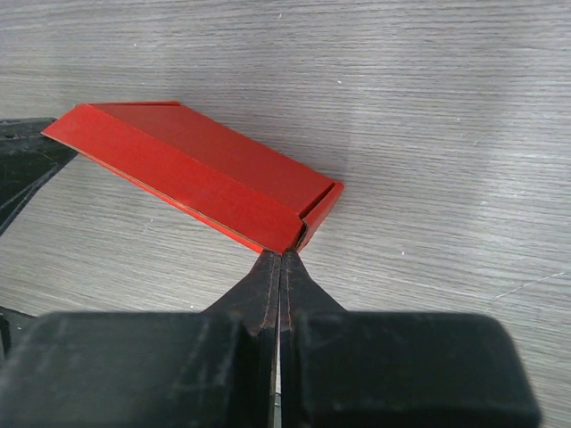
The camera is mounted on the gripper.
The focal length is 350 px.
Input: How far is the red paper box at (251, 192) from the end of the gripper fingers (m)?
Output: 0.030
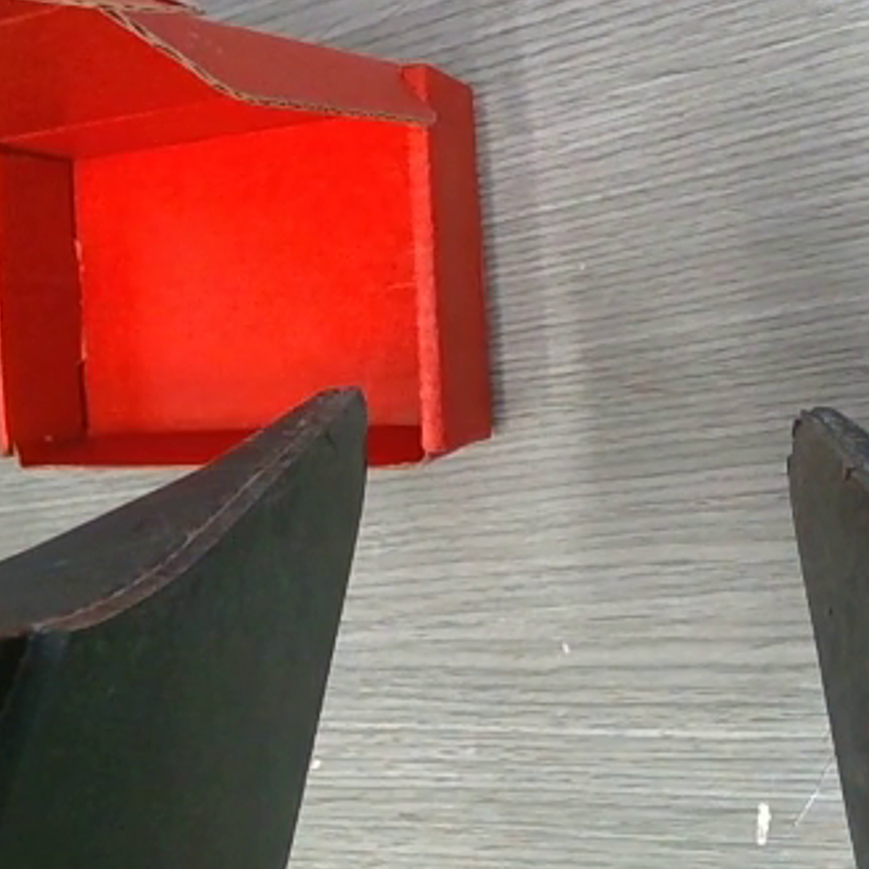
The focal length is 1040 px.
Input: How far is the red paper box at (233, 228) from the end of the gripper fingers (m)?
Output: 0.145
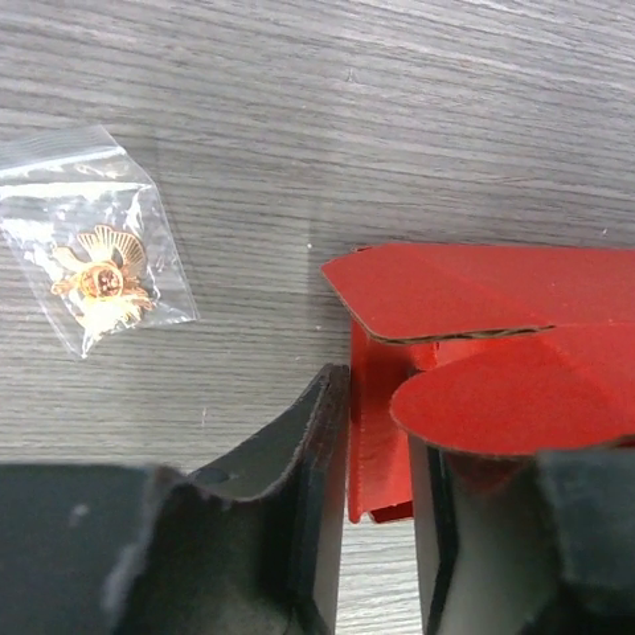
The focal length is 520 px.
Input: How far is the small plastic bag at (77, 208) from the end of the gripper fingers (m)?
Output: 0.096
